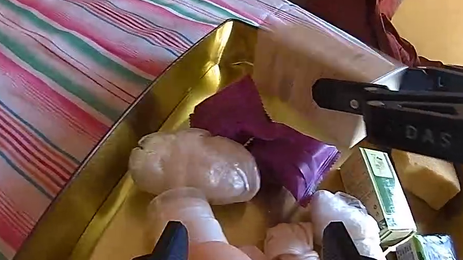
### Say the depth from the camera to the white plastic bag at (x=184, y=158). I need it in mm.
169 millimeters.

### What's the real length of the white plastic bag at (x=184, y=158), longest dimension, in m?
0.074 meters.

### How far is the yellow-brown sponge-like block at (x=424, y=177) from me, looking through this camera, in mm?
256 millimeters.

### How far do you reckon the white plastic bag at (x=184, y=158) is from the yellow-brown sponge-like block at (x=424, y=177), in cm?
21.0 centimeters.

